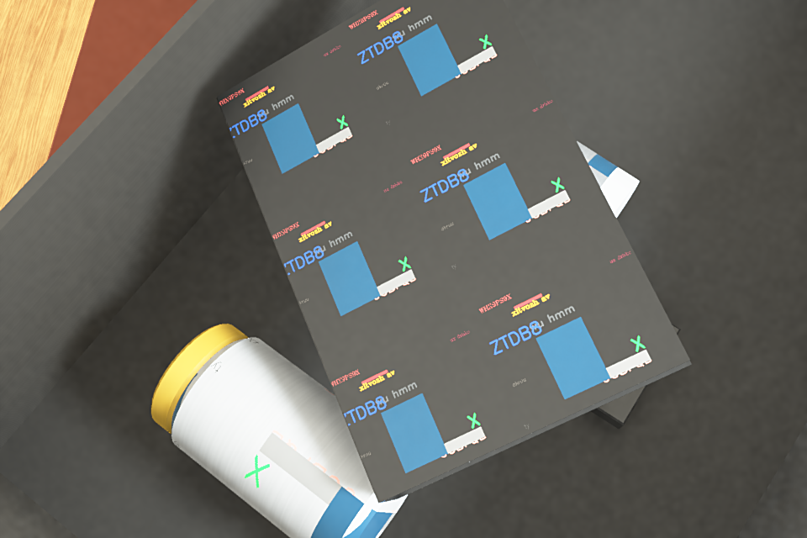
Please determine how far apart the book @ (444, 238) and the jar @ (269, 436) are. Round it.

around 0.14 meters

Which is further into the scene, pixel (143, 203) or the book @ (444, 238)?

pixel (143, 203)

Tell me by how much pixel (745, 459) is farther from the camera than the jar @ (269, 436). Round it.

around 0.09 meters

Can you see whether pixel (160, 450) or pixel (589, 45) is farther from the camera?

pixel (589, 45)

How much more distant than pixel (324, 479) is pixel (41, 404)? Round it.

around 0.11 meters

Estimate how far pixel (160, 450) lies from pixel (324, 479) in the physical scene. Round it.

around 0.15 meters

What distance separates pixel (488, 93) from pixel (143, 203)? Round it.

around 0.22 meters

